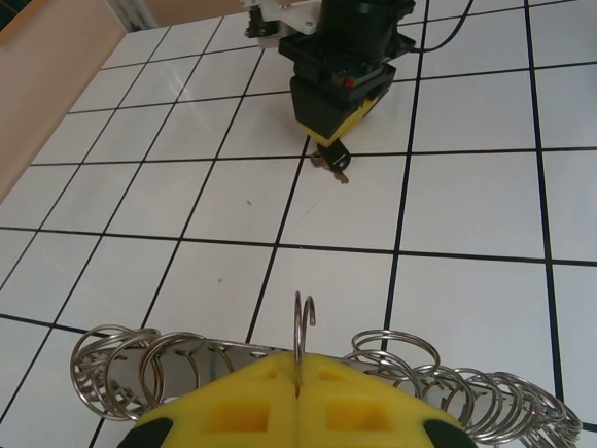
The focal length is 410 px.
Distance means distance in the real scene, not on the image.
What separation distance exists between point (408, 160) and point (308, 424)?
0.318 metres

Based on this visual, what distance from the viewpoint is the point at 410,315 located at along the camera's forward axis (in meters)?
0.279

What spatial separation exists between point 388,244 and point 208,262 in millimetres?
156

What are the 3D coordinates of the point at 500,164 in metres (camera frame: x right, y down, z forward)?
(0.161, -0.047, 0.324)

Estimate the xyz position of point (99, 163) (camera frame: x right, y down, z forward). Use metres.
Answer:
(-0.245, -0.075, 0.495)

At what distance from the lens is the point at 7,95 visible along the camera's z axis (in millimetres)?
554

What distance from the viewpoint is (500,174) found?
31.9cm

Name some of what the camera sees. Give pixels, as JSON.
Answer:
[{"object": "keyring", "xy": [305, 316]}]

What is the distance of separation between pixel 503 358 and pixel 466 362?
21 millimetres

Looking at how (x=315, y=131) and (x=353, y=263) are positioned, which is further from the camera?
(x=315, y=131)

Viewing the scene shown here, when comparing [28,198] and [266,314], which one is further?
[28,198]

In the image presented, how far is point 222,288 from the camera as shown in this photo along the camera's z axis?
0.337m

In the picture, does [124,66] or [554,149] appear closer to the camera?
[554,149]

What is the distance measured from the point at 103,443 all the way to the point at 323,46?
33.3 centimetres

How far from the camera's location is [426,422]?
6.3 centimetres

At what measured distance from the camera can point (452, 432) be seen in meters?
0.061

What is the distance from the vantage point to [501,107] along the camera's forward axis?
35.6 cm

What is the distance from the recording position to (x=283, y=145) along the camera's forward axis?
0.412m
